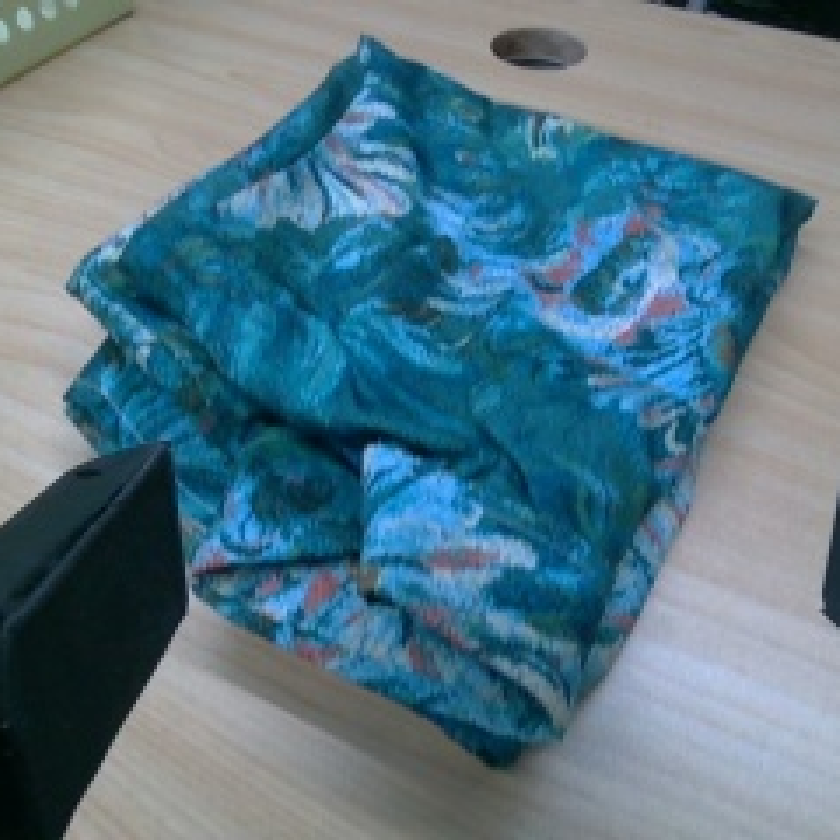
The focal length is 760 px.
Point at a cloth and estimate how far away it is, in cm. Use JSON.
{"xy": [432, 309], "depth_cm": 23.5}
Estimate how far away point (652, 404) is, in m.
0.20
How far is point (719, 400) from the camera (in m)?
0.22
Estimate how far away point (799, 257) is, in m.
0.29
